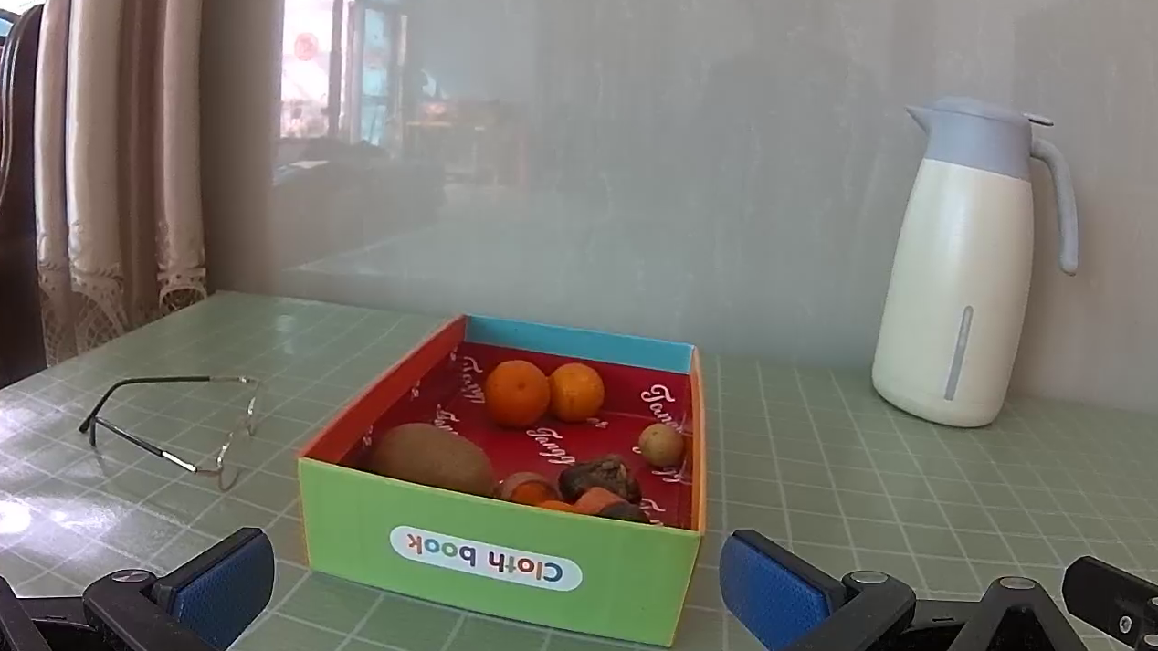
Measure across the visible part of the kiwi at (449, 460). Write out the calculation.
Physical size: about 5.9 cm
Edges: (375, 443), (493, 470)
Size in pixels = sqrt((493 - 375)^2 + (470 - 443)^2) = 121 px
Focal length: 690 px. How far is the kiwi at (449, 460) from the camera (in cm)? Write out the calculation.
Depth = focal length * physical size / size in pixels = 690 * 5.9 / 121 = 33.6 cm
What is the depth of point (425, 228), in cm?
71.5
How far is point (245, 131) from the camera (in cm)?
74.2
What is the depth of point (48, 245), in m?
0.654
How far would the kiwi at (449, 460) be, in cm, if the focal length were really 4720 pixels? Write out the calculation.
Depth = focal length * physical size / size in pixels = 4720 * 5.9 / 121 = 230.1 cm
